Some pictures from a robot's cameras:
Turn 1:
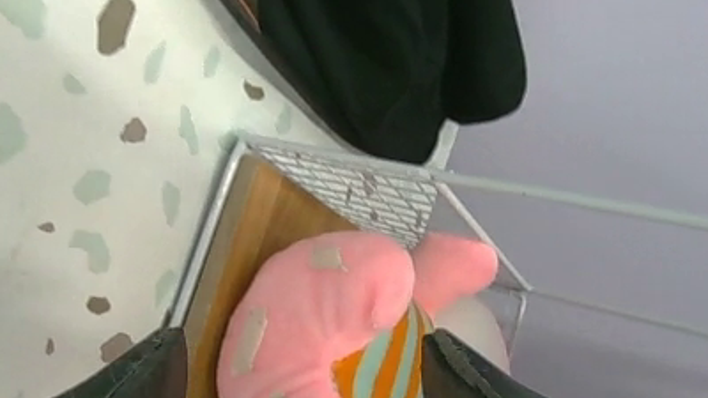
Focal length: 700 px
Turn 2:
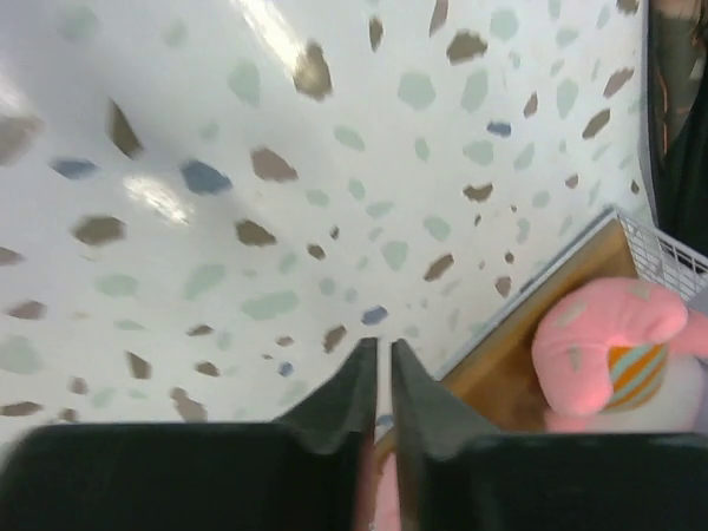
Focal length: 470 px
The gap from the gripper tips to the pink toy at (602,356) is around 18 centimeters.
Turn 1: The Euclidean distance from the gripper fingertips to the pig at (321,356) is 9 centimeters.
